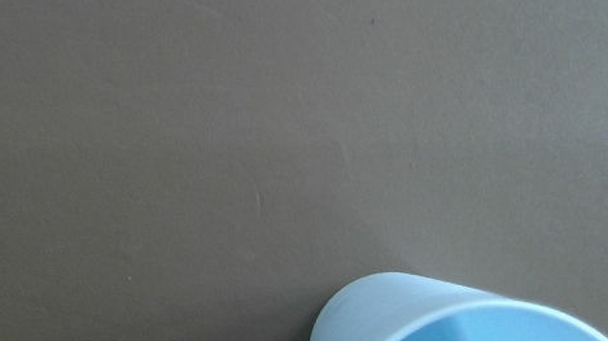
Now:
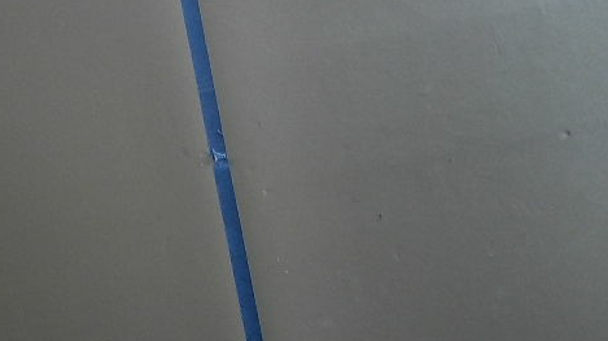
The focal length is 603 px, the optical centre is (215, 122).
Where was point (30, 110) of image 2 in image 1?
out of view
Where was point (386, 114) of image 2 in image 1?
[64, 278]
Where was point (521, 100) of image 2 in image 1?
[290, 295]
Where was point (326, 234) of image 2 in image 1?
out of view
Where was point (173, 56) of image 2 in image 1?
out of view
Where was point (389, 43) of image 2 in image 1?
[89, 161]
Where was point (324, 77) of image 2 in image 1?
out of view
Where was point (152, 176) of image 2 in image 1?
out of view
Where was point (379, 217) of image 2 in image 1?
out of view
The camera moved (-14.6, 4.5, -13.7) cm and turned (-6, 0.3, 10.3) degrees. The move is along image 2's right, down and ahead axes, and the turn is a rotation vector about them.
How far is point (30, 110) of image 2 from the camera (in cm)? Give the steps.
Same point in image 1: out of view, so can't triangulate
Depth by eye ≈ 35.2 cm
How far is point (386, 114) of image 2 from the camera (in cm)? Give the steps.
Same point in image 1: (64, 278)
Lens distortion: small
Corrected for the turn = (64, 278) rotated by (6, -0.3, -10.3) degrees = (88, 237)
Shift in x = 88 − 386 = -298 px
Pixels from centre = 88 − 215 = -127 px
Depth = (focal length × move right − pixels from centre × move ahead) / shift = (603 × (-14.6) − (-127) × (-13.7)) / (-298) = (-8803.8 − 1739.9) / (-298) = -10543.7 / (-298) = 35.4 cm
